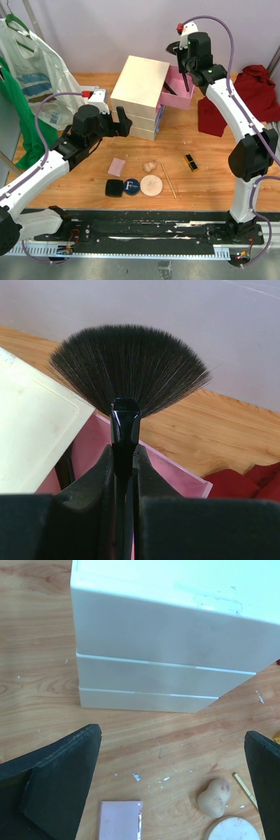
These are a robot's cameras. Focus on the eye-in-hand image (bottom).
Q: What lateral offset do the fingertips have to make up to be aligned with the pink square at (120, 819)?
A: Left: 0.064m.
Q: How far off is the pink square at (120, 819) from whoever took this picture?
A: Approx. 0.312m.
